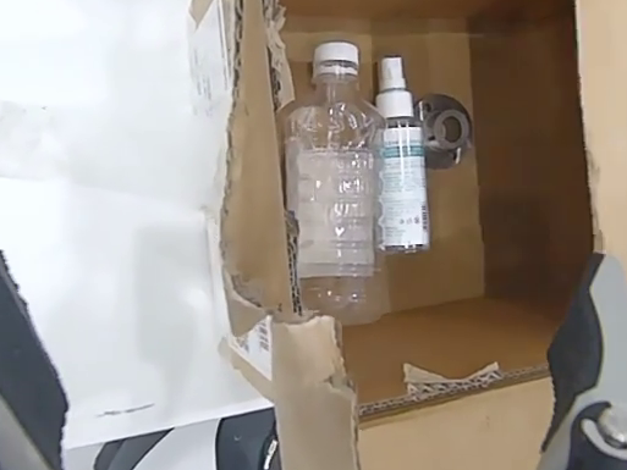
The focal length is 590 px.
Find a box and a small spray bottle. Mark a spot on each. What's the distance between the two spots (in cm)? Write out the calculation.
Box: pixel (526, 117), depth ≈ 45.2 cm
Small spray bottle: pixel (402, 151), depth ≈ 38.7 cm
Offset across the image ≈ 11.5 cm
Depth offset = 45.2 - 38.7 = 6.5 cm
Total distance = √(offset across the image² + depth offset²) = √(11.5² + 6.5²) = 13.2 cm
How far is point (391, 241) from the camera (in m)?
0.390
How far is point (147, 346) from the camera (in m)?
0.388
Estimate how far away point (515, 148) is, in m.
0.455
